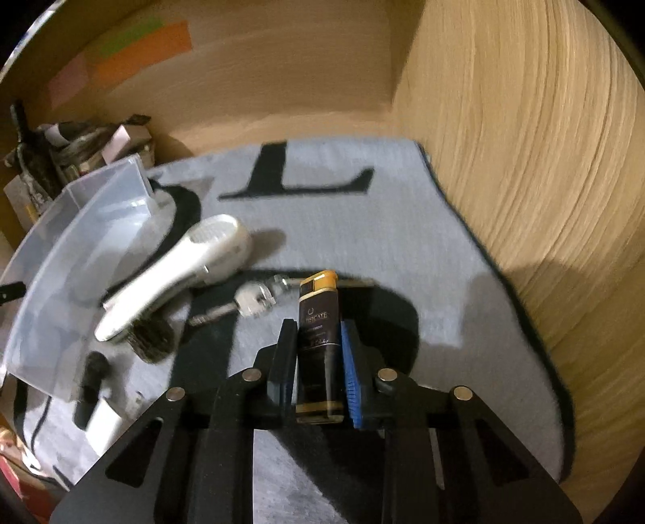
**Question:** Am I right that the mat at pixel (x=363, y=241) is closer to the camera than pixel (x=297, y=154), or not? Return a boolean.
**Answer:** True

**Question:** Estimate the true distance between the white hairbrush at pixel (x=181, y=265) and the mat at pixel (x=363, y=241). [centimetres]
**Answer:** Roughly 13.6 centimetres

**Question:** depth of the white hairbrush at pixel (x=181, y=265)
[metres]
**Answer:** Roughly 0.152 metres

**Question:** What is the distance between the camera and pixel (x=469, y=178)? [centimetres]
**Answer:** Roughly 18.0 centimetres

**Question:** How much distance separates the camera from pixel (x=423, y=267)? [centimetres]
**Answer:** Roughly 16.9 centimetres

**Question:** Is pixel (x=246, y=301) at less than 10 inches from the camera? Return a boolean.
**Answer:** True

